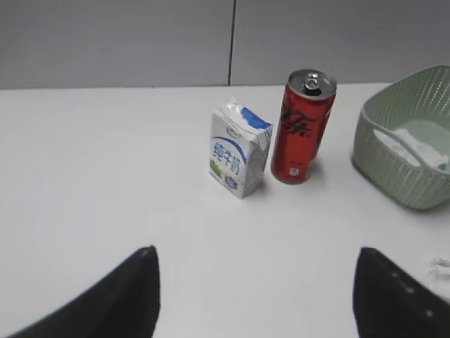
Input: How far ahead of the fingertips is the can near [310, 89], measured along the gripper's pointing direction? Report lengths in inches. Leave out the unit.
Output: 12.3
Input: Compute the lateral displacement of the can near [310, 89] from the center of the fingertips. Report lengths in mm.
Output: right by 61
